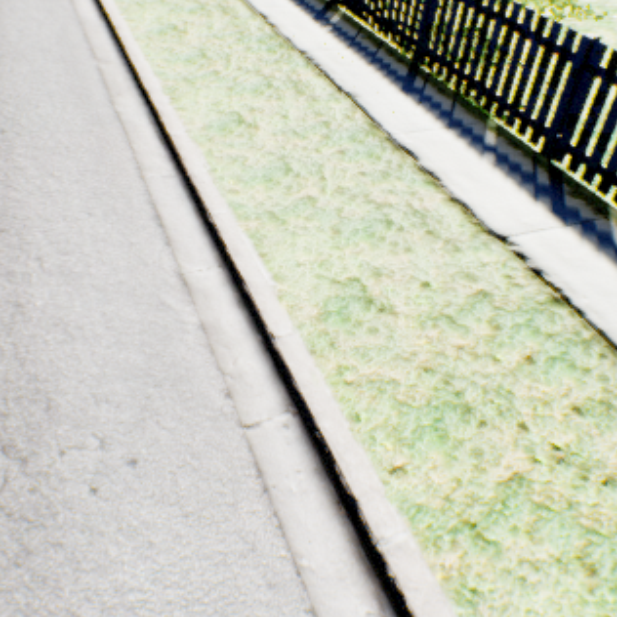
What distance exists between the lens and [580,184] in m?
5.77

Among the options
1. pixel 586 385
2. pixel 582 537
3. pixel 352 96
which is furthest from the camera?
pixel 352 96

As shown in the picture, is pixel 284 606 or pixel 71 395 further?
pixel 71 395

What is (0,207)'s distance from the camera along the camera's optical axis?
4772 millimetres

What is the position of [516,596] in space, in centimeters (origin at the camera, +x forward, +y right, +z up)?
(307, 91, -122)

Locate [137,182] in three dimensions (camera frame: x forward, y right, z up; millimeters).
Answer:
(5233, -1472, 1103)

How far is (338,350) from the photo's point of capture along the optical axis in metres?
3.97

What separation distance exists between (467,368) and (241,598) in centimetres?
183

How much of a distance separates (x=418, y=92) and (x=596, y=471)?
4762 mm

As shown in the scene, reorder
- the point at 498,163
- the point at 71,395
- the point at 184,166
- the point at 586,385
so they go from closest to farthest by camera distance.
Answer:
the point at 71,395, the point at 586,385, the point at 184,166, the point at 498,163

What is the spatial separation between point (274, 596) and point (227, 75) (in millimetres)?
5436

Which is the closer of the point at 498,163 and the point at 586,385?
the point at 586,385

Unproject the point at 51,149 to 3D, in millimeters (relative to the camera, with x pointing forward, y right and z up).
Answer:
(5456, -2336, 1461)

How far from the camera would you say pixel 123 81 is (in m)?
6.63

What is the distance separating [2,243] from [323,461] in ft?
9.15

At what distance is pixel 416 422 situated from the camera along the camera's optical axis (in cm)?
366

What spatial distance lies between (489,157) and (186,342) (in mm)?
3629

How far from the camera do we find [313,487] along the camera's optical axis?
3450mm

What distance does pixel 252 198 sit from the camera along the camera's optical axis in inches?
199

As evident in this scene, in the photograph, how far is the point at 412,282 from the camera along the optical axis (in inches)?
178

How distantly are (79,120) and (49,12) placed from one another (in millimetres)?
3259

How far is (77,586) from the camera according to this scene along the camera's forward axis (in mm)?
2978

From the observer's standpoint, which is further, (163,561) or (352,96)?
(352,96)
